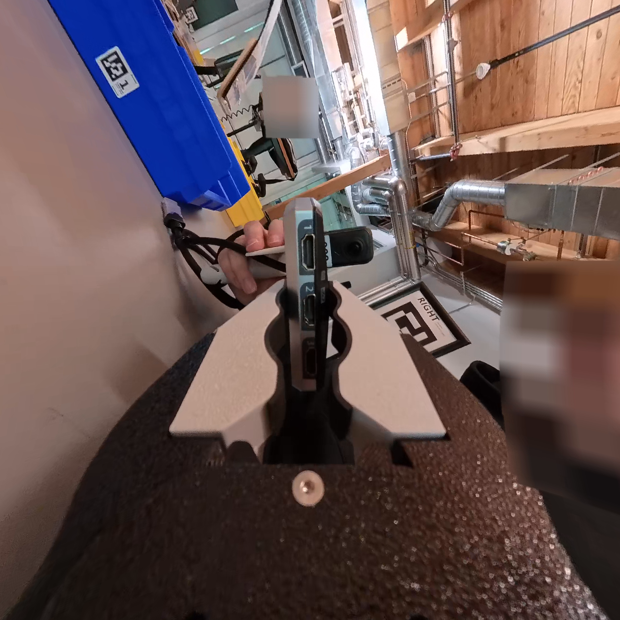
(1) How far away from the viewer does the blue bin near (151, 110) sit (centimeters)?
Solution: 31.1
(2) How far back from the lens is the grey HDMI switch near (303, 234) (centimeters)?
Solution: 11.2
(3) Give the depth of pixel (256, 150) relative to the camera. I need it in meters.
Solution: 2.703
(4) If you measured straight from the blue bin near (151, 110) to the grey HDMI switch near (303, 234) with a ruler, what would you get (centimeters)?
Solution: 34.2
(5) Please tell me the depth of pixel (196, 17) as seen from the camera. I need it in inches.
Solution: 167.4
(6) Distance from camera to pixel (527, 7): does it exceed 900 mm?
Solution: yes
